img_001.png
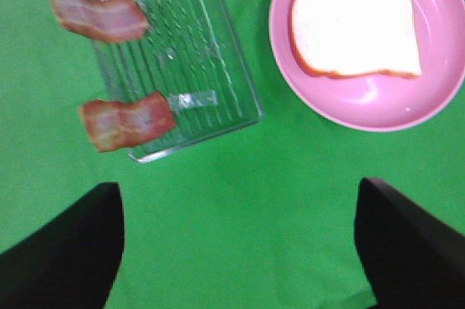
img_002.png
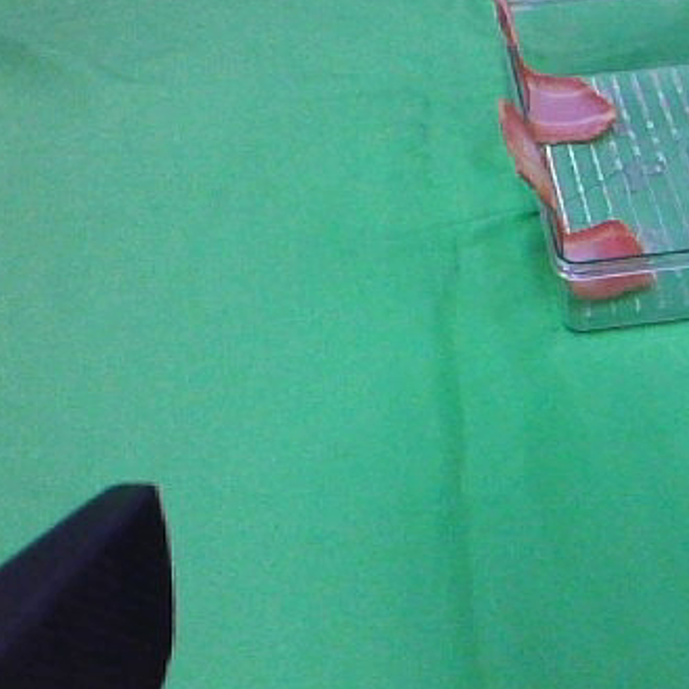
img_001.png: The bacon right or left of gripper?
left
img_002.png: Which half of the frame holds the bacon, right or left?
right
